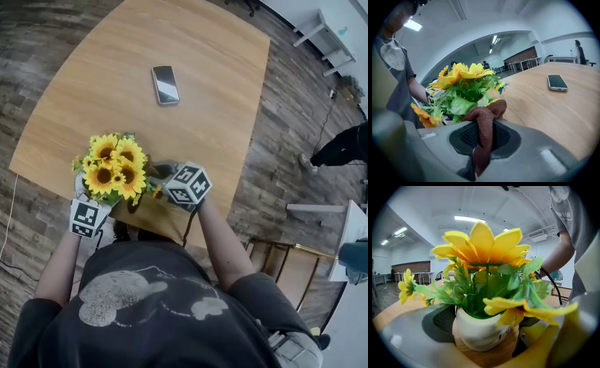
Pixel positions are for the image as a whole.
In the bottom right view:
How far off is the spot at [437, 283] from whoever took this picture in cm? Format: JSON
Answer: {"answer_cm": 39}
Guess how far the spot at [438, 260] is from the lens. Use cm. Format: JSON
Answer: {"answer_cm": 243}
The spot at [527, 235] or the spot at [526, 241]: which one is farther away from the camera? Format: JSON
Answer: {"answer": "spot at [526, 241]"}
